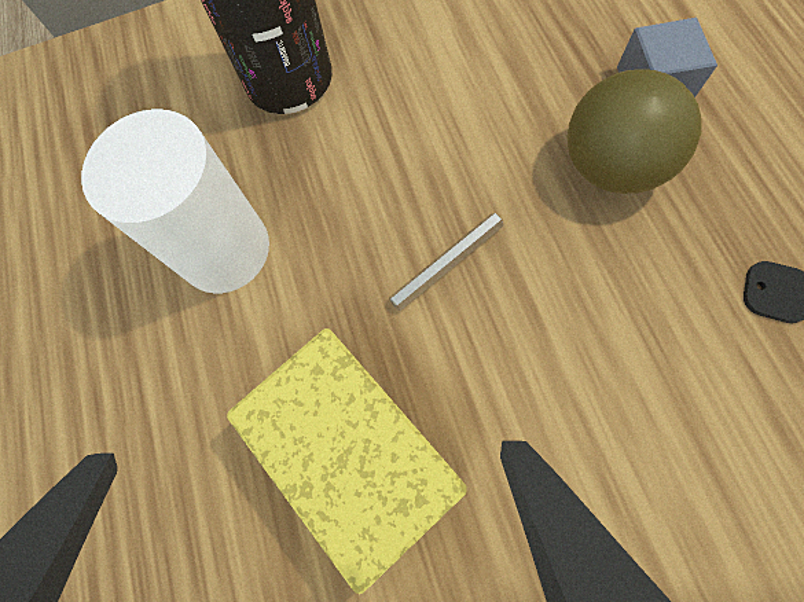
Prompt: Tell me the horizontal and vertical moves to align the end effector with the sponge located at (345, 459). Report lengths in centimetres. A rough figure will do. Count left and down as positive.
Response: -1, 7

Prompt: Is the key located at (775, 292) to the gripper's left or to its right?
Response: right

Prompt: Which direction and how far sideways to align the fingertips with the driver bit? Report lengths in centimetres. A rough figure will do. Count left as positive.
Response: -6

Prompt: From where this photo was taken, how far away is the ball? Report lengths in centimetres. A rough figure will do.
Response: 23

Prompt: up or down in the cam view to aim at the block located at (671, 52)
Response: up

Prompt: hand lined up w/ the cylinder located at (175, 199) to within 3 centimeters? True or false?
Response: false

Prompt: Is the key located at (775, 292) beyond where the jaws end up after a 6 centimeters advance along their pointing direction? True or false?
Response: true

